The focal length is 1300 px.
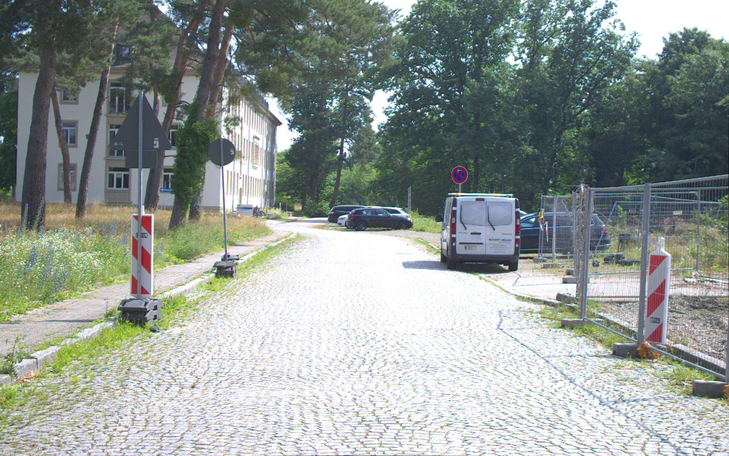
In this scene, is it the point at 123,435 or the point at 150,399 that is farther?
the point at 150,399

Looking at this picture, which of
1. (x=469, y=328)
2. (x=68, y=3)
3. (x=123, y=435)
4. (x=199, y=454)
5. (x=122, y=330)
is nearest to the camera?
(x=199, y=454)

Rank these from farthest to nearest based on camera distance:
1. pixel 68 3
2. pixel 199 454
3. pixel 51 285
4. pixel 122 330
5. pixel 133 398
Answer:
pixel 68 3, pixel 51 285, pixel 122 330, pixel 133 398, pixel 199 454

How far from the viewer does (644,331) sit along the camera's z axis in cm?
1692

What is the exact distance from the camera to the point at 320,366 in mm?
12360

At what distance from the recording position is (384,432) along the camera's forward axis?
347 inches

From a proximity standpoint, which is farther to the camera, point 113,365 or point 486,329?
point 486,329

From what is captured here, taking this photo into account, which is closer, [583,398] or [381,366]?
[583,398]

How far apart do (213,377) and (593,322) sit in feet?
26.6

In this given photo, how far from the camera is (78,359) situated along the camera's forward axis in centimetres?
1284

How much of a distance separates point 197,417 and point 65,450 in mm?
1490

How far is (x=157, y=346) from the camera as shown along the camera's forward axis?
46.4 feet

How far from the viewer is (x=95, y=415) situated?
9.43m

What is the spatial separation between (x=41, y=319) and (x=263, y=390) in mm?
5748

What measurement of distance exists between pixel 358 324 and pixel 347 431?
8233mm

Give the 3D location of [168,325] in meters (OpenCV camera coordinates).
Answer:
(-2.41, 1.26, 16.15)

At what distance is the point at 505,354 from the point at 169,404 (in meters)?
4.94

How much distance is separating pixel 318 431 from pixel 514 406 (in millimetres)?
2035

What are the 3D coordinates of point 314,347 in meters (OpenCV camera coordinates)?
(-0.51, 1.34, 14.14)

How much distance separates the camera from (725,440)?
896 centimetres

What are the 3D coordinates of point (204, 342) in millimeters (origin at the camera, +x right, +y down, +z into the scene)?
(-1756, 1311, 14458)

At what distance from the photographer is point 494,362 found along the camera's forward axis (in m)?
13.0

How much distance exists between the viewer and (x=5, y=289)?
16.7m
